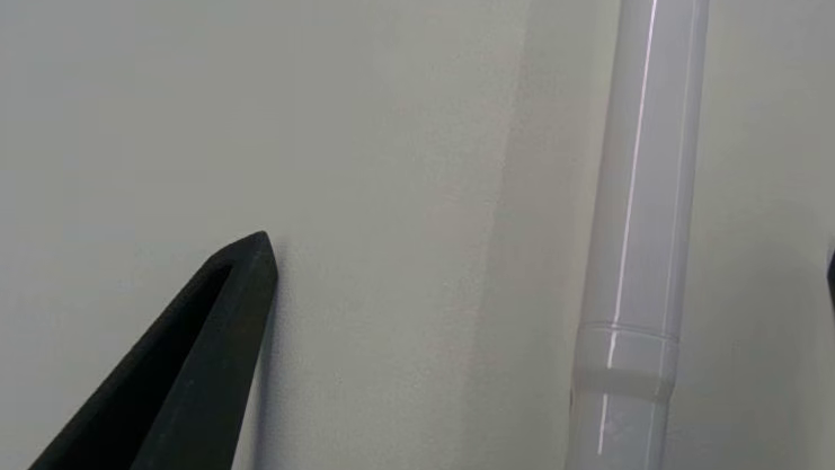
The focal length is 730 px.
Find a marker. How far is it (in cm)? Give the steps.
Pixel: (642, 221)
Endpoints: (592, 228), (688, 239)
Apparent size = sqrt((688 - 592)^2 + (239 - 228)^2) = 97 px
Actual size ≈ 1.7 cm
Depth = focal length * actual size / apparent size = 730 * 1.7 / 97 = 12.8 cm
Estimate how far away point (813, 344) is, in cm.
12.6
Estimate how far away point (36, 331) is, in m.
0.13
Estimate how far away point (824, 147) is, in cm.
13.7
